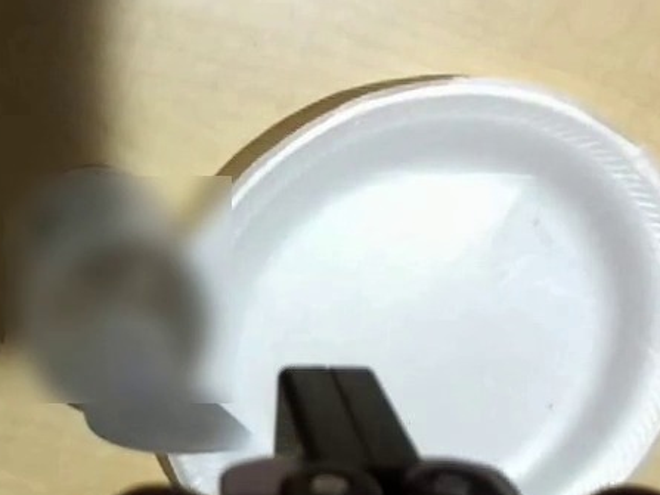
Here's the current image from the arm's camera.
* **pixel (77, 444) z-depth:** 16.7 inches
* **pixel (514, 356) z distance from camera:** 18.4 inches
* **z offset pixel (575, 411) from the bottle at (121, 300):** 7.0 inches
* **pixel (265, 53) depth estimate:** 15.8 inches
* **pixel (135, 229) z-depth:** 12.9 inches
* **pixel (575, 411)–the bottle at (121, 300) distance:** 9.6 inches
